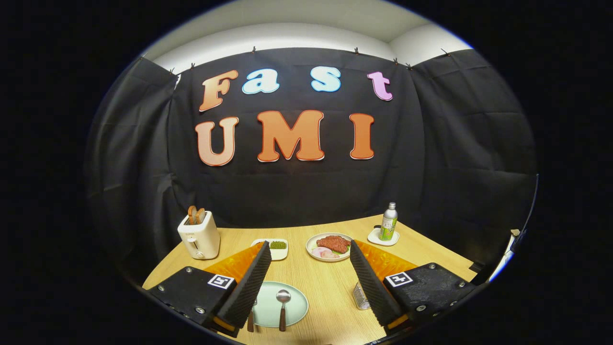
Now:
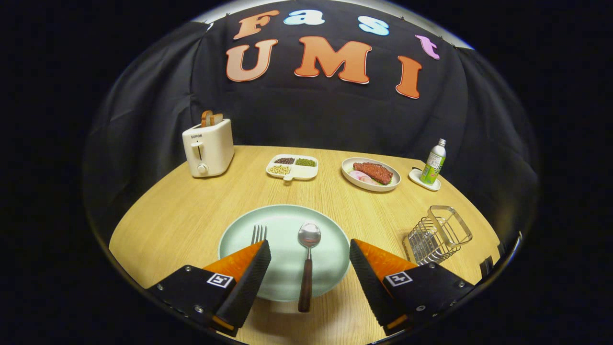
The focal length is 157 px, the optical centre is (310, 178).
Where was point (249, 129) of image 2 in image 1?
[228, 210]
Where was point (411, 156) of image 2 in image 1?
[375, 212]
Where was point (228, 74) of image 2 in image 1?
[201, 156]
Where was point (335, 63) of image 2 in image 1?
[292, 143]
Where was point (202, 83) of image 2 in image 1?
[180, 162]
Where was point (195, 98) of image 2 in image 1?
[175, 177]
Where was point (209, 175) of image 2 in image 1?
[206, 258]
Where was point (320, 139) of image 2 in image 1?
[290, 215]
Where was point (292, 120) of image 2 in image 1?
[263, 201]
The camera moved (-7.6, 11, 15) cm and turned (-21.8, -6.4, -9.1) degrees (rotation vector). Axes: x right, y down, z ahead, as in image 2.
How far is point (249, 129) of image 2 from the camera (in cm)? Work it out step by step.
In image 1: (228, 210)
Lens distortion: too large to triangulate
Estimated depth ≈ 74.5 cm
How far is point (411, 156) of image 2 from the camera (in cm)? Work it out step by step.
In image 1: (375, 212)
Lens distortion: too large to triangulate
Estimated depth ≈ 80.7 cm
